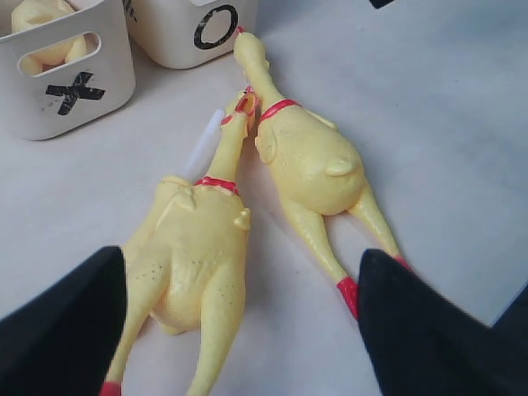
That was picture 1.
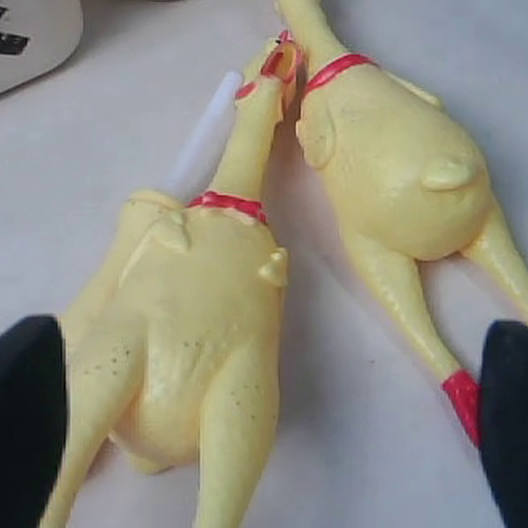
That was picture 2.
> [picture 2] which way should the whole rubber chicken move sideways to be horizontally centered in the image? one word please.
Right
